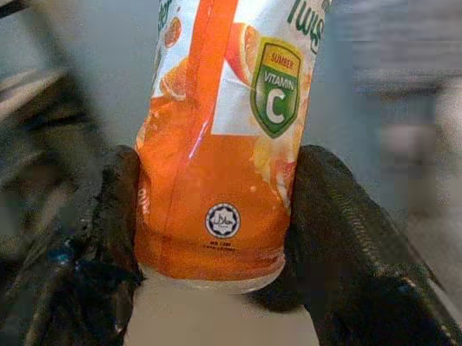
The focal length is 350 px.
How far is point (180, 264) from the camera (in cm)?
8.3
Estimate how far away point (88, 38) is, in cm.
87.8
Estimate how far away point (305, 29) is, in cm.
8.0
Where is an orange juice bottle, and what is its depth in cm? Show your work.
Position in the image: (234, 95)
Edge pixels: (151, 92), (306, 112)
Size in pixels = √((306 - 151)² + (112 - 92)²) = 156 px
Physical size ≈ 3.7 cm
Distance from the camera = focal length × physical size / size in pixels = 350 × 3.7 / 156 = 8.3 cm
